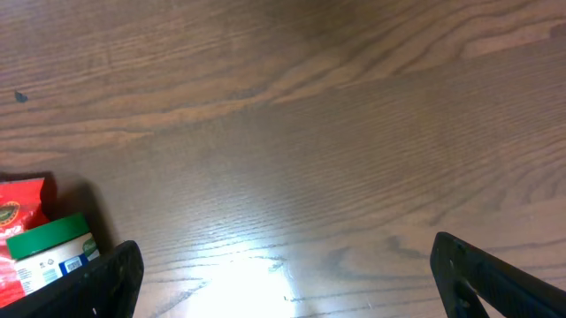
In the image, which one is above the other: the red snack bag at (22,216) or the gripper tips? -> the red snack bag at (22,216)
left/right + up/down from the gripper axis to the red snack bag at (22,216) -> 27.6 centimeters left / 11.2 centimeters down
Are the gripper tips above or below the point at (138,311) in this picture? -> above
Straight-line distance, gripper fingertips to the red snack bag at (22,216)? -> 34.6 centimeters
